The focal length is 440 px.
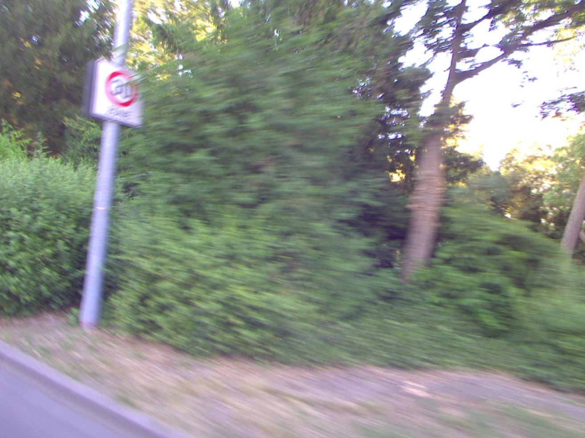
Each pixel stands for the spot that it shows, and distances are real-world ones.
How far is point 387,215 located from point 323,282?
2085 millimetres

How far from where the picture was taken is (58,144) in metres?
15.4

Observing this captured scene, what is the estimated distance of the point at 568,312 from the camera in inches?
184

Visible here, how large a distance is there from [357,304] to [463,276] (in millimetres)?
1800

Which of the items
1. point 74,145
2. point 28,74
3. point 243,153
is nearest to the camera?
point 243,153

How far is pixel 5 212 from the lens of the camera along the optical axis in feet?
17.4

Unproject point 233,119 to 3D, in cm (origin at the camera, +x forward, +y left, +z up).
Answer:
(526, 70, 114)

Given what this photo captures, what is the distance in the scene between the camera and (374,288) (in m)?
5.70

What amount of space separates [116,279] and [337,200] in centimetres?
371

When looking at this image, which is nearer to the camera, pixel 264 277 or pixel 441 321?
pixel 264 277

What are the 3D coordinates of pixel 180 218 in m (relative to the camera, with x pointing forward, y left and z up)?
(5.05, 1.28, 0.00)

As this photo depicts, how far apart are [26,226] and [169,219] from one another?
161 cm

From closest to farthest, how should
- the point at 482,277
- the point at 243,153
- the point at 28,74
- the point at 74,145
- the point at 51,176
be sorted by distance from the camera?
1. the point at 243,153
2. the point at 482,277
3. the point at 51,176
4. the point at 74,145
5. the point at 28,74

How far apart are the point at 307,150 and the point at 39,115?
13.1 meters

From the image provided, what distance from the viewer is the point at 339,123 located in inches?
228

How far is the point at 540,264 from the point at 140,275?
5449 millimetres

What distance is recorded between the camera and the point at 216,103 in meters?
4.50

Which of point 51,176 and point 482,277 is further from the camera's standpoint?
point 51,176

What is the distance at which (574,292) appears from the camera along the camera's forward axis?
4803 mm

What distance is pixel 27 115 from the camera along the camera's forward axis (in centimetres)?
1502

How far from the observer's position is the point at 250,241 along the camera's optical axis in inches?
185

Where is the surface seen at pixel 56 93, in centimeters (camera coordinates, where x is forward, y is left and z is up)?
(1586, 835, 428)

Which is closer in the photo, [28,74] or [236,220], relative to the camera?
[236,220]
